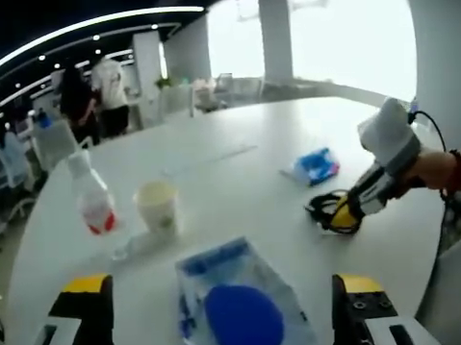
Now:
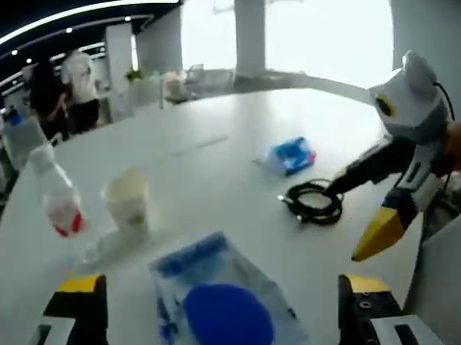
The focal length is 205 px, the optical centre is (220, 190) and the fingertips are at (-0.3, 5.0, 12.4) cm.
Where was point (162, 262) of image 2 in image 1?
[187, 263]
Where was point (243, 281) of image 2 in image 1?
[261, 283]
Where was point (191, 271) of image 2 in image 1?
[213, 272]
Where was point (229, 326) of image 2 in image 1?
[243, 324]
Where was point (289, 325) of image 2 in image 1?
[299, 327]
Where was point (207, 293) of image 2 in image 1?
[226, 293]
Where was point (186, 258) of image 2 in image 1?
[210, 260]
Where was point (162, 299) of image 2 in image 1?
[184, 296]
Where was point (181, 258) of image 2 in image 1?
[205, 260]
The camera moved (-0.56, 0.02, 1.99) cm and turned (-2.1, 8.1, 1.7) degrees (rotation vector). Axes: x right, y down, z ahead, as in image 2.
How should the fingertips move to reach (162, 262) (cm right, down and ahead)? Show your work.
Same point in image 1: (187, 263)
Lens distortion: small
Corrected for the turn = (187, 263) rotated by (2.1, -8.1, -1.7) degrees = (159, 258)
Parallax in y = 258 − 262 = -4 px, too small to triangulate
Estimated depth ≈ 21.7 cm
Right of the camera ≈ -6.7 cm
Down from the camera ≈ 8.3 cm
From the fingertips = (right, down, depth) − fingertips = (-6.7, 8.3, 21.7) − (-0.3, 5.0, 12.4) = (-6.4, 3.3, 9.3) cm
Between the fingers? no
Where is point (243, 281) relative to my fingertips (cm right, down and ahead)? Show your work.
Same point in image 1: (261, 283)
Lens distortion: too large to triangulate
Estimated depth ≈ 21.0 cm
Right of the camera ≈ 2.6 cm
Down from the camera ≈ 10.0 cm
From the fingertips = (right, down, depth) − fingertips = (2.6, 10.0, 21.0) − (-0.3, 5.0, 12.4) = (2.9, 5.0, 8.6) cm
Between the fingers? no
